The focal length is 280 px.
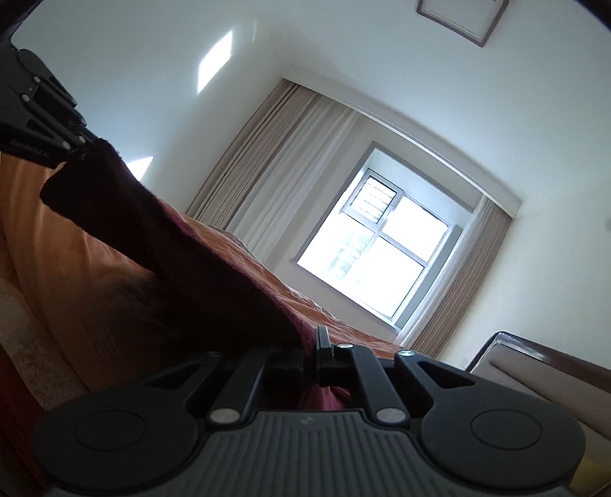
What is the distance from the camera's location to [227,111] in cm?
256.1

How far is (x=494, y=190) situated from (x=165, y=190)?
3.461 m

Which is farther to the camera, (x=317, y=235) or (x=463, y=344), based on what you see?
(x=317, y=235)

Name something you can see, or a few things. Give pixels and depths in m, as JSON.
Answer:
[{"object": "headboard", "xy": [534, 366], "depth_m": 1.097}]

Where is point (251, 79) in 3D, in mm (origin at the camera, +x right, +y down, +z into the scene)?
(-606, -1994, 2510)

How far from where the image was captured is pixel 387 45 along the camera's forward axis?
1.770m

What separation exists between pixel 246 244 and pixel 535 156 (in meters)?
3.051

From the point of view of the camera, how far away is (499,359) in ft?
4.741

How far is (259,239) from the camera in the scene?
3014 mm

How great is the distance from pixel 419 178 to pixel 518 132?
1.433m

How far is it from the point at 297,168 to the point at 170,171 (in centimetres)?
136.2

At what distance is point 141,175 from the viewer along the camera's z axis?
206.4 cm

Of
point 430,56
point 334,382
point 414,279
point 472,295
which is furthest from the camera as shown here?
point 414,279

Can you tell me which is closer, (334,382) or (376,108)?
(334,382)

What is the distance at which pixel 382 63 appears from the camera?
2028 mm

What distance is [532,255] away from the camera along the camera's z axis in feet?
6.224

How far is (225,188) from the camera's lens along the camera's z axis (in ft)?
9.951

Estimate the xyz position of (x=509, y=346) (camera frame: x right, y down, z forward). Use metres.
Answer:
(1.298, 0.516, 1.438)
